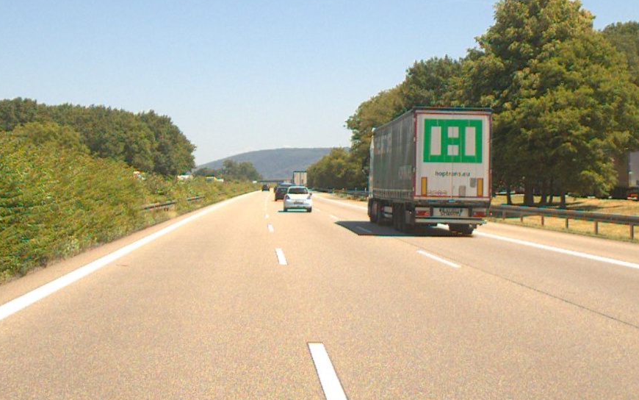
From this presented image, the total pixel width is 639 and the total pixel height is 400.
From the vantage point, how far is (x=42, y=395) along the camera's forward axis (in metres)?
8.66

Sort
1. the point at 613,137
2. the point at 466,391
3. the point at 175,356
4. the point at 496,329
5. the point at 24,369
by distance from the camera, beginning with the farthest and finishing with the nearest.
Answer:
1. the point at 613,137
2. the point at 496,329
3. the point at 175,356
4. the point at 24,369
5. the point at 466,391

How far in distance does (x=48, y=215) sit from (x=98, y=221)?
7585 mm

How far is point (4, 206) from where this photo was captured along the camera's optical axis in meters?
20.5

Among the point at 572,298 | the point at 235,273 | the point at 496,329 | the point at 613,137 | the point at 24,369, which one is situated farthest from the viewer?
the point at 613,137

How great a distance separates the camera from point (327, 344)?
1167 centimetres

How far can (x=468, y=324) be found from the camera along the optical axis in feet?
44.3

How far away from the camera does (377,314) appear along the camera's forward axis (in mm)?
14418

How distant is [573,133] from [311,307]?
63.5 meters

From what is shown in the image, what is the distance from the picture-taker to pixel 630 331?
43.0ft

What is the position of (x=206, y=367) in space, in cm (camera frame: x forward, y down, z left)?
(1007, 135, 96)

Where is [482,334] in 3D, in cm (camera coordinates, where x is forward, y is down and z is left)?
(1264, 136, -173)

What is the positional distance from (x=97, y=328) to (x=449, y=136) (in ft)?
84.6

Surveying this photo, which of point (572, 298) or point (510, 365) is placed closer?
point (510, 365)

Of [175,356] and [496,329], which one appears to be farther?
[496,329]

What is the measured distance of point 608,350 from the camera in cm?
1147

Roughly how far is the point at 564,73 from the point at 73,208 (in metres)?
56.0

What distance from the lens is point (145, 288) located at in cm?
1762

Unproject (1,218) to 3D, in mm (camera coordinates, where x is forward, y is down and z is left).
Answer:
(19567, 288, 5270)

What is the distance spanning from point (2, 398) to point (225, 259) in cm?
1628

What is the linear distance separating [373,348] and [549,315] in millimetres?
3895

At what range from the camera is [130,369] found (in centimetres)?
1001

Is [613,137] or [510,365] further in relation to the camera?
[613,137]
